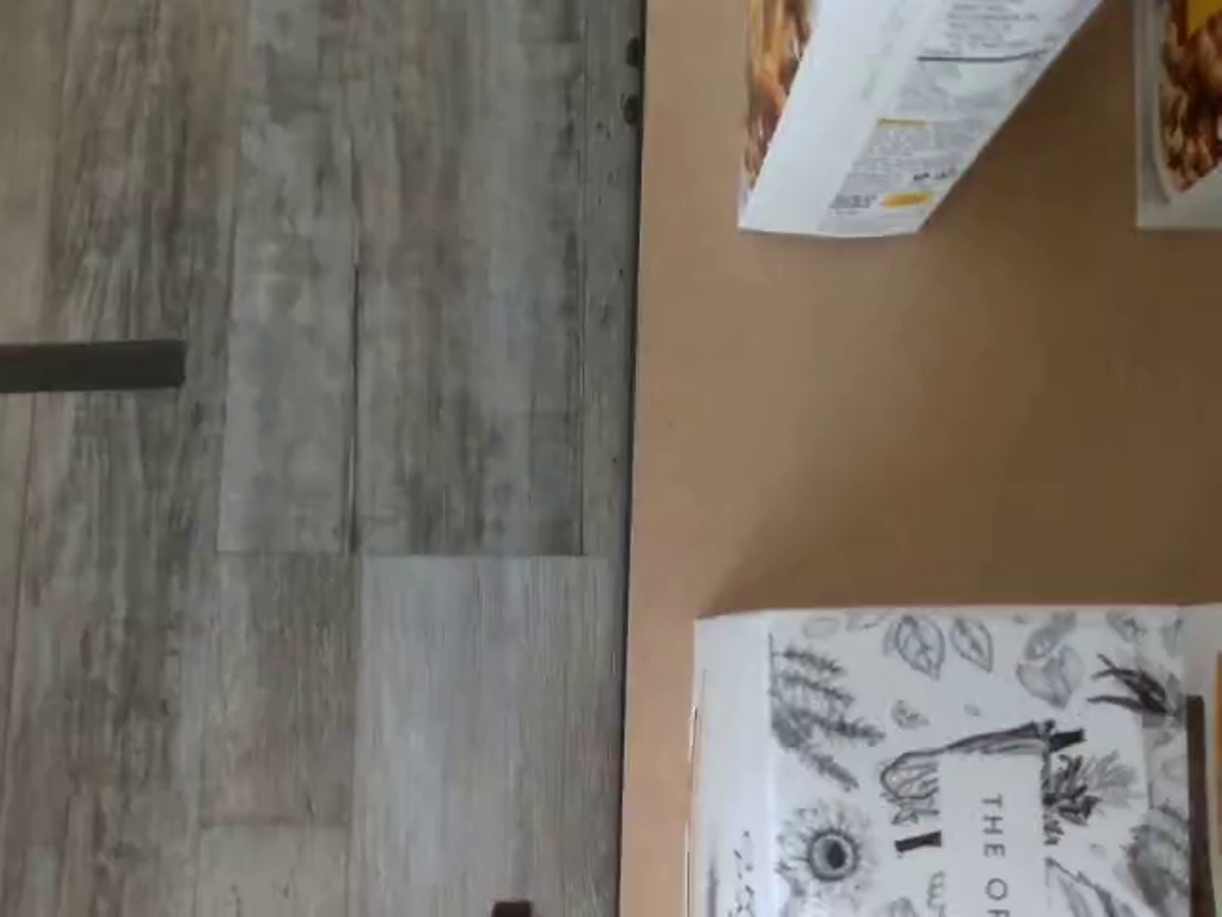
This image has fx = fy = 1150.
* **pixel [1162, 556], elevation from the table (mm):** 0
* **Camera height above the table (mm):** 358
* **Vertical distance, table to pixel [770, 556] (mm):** 0
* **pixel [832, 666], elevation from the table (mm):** 182
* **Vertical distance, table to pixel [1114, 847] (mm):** 187
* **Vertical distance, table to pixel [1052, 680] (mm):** 185
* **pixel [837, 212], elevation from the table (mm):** 25
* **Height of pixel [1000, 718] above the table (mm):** 185
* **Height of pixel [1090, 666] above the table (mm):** 184
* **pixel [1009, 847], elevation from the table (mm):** 186
